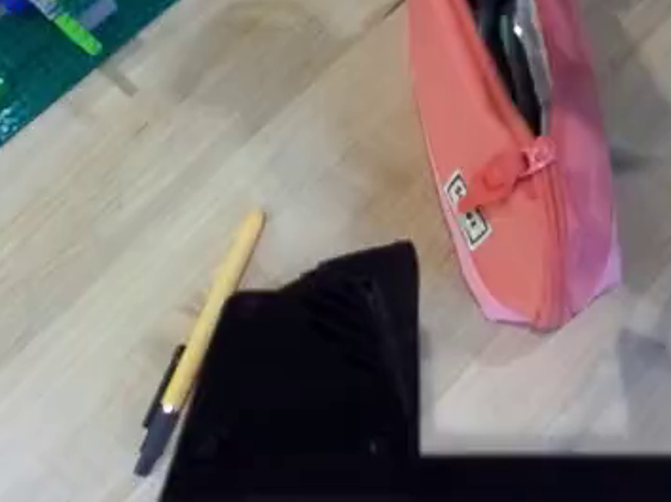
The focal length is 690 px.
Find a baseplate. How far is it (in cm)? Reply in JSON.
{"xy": [14, 59], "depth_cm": 42.8}
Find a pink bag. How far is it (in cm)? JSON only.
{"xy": [524, 182], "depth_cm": 29.3}
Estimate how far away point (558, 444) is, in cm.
33.9
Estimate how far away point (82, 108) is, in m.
0.420
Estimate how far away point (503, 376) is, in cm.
35.2
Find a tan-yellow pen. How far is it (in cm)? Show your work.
Location: (162, 419)
Endpoints: (137, 474), (255, 211)
Apparent size = √((255 - 137)² + (474 - 211)²) = 288 px
True size ≈ 14.4 cm
Depth = focal length · true size / apparent size = 690 · 14.4 / 288 = 34.5 cm
